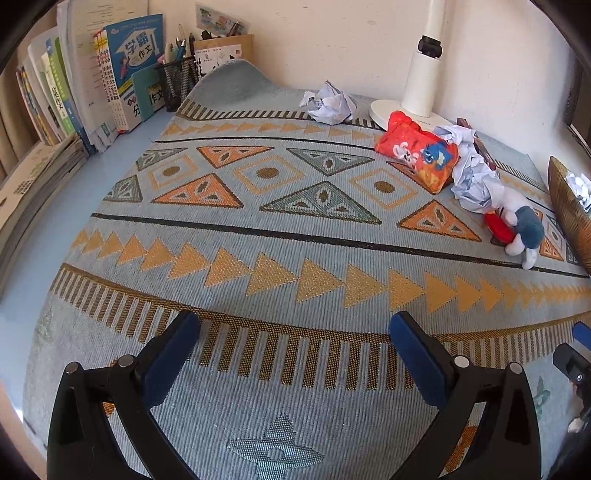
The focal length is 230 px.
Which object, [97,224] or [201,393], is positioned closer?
[201,393]

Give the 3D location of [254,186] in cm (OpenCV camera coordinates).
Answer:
(-3.2, -4.2, 17.6)

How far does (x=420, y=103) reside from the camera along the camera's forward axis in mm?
252

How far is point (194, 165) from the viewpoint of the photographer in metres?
0.197

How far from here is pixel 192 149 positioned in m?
0.217

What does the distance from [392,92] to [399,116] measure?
0.186 meters

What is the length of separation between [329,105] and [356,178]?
105mm

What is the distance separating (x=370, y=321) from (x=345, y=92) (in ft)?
1.233

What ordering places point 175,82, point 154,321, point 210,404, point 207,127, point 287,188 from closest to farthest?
point 210,404
point 154,321
point 287,188
point 207,127
point 175,82

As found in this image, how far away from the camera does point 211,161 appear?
0.656 feet

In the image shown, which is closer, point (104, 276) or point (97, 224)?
point (104, 276)

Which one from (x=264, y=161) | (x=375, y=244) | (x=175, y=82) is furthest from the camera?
(x=175, y=82)

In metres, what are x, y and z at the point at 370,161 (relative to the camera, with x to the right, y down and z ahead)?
(0.073, -0.077, 0.203)

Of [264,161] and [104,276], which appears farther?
[264,161]

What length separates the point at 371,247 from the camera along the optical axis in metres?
0.141

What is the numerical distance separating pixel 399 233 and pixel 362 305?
2.48 inches

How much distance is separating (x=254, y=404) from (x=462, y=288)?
144 mm

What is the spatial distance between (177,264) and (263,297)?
0.202ft

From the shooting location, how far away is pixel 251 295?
12.1cm

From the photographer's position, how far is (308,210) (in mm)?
160

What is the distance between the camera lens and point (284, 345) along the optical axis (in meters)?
0.104

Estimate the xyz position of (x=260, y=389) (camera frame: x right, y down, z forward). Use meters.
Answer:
(-0.017, 0.070, 0.090)

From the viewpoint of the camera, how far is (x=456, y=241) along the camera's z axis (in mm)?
146
